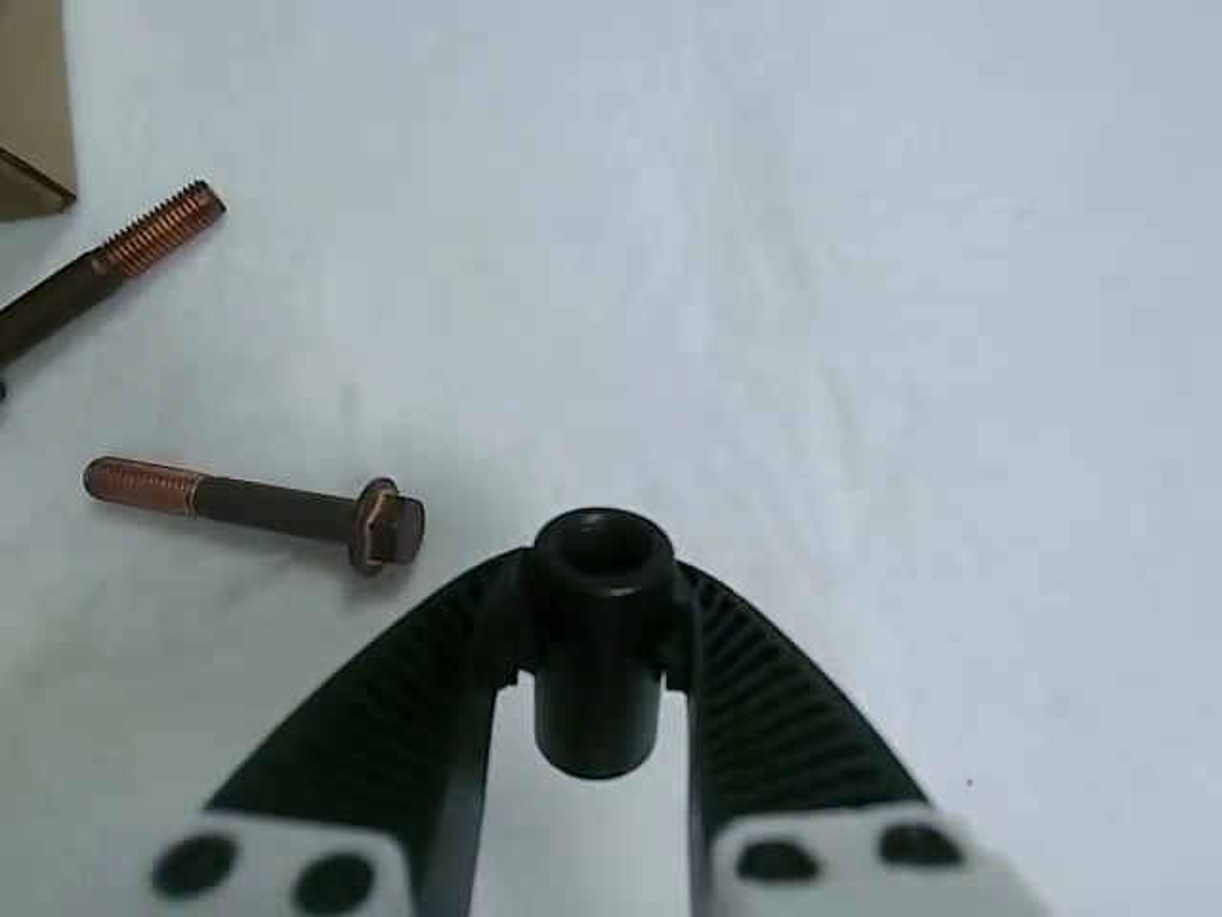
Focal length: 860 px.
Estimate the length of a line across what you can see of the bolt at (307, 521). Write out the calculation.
Physical span ≈ 6.1 cm
Edges: (145, 509), (423, 530)
Apparent span = sqrt((423 - 145)^2 + (530 - 509)^2) = 279 px
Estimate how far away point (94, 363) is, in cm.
19.4
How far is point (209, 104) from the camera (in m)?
0.199
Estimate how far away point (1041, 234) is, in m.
0.185
